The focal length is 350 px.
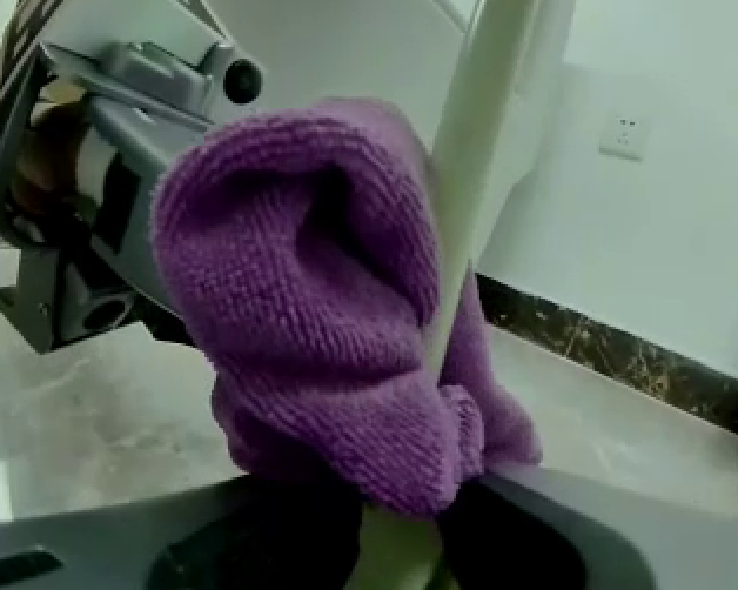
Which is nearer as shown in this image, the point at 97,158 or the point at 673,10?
the point at 97,158

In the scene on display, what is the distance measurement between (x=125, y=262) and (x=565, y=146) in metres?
0.774

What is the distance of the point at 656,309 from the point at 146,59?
76.2cm

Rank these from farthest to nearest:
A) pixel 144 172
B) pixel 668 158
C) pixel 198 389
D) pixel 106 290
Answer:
pixel 668 158, pixel 198 389, pixel 106 290, pixel 144 172

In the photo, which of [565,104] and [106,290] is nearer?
[106,290]

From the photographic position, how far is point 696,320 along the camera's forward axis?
19.33 inches

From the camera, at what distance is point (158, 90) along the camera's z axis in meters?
0.102

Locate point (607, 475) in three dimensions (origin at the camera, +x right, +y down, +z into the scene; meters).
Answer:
(0.250, 0.195, 0.307)

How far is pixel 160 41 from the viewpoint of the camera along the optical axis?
0.101 metres

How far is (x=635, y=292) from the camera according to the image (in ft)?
1.856

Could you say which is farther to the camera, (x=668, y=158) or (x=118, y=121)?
(x=668, y=158)

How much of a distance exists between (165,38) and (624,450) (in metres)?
0.548

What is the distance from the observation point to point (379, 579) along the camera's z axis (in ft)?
0.296

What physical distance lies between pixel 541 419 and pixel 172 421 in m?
0.406

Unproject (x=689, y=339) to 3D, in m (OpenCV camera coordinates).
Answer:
(0.583, 0.086, 0.502)

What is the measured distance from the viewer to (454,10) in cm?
29.9

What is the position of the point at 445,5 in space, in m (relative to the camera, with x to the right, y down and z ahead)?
(0.072, -0.289, 0.288)

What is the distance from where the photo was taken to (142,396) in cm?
27.1

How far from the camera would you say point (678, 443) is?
15.44 inches

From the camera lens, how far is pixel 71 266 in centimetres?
10.8

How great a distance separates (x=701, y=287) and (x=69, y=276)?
2.607 feet

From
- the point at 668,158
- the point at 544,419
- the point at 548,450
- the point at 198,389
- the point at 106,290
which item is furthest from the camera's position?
the point at 668,158

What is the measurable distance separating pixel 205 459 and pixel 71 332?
152mm
